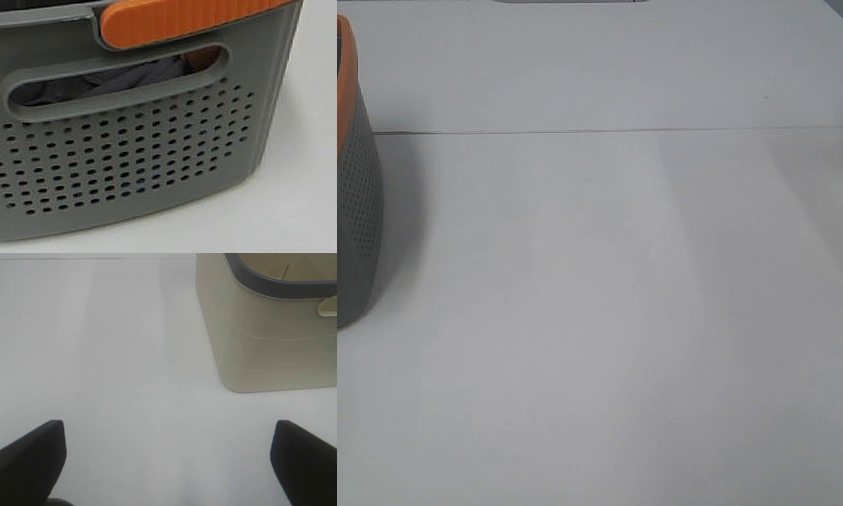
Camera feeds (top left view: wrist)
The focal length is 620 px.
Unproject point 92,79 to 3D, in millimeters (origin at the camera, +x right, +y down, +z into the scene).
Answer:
(-57, -36, 469)

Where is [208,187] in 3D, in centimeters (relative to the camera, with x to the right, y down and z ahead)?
(2.8, 4.3, 43.4)

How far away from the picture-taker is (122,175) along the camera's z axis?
1.267 ft

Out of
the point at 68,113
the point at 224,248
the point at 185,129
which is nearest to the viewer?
the point at 68,113

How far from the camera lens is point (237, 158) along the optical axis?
16.70 inches

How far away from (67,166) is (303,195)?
0.183 metres

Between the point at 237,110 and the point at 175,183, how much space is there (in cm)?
6.9

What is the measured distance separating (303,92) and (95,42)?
27.7cm

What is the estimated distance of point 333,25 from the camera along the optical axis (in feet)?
1.943

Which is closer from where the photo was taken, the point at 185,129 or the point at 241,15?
the point at 241,15

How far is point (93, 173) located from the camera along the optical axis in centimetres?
37.6

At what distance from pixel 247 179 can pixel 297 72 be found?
131mm

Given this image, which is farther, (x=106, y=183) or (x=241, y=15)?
(x=106, y=183)

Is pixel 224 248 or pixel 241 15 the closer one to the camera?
pixel 241 15

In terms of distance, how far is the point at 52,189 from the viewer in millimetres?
378

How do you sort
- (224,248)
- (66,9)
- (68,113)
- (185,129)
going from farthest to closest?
(224,248), (185,129), (68,113), (66,9)

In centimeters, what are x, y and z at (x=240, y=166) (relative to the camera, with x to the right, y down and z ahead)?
(5.0, 2.8, 43.3)

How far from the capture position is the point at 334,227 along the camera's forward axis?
1.426 ft

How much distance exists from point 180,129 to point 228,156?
57 mm

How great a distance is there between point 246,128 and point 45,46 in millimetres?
159

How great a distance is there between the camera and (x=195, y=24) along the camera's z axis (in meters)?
0.301

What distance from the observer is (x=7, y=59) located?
0.294 meters

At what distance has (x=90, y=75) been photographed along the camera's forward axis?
1.545 feet
